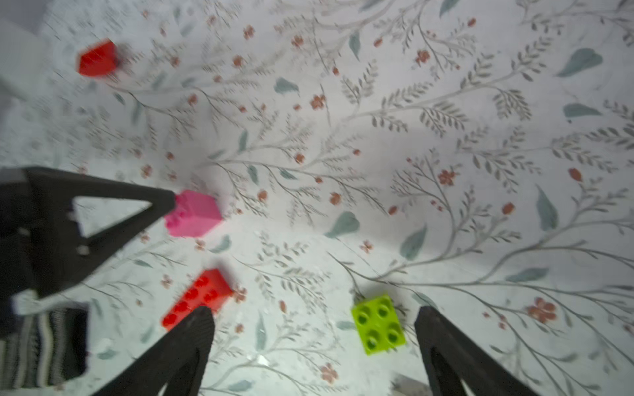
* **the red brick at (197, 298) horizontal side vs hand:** left
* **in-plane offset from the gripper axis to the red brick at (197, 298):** left: 4.5 inches, down: 3.6 inches
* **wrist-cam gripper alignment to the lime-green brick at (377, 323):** right: 1.8 inches, down: 2.6 inches
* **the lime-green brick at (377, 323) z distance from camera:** 6.5 inches
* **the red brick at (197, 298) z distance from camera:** 8.4 inches
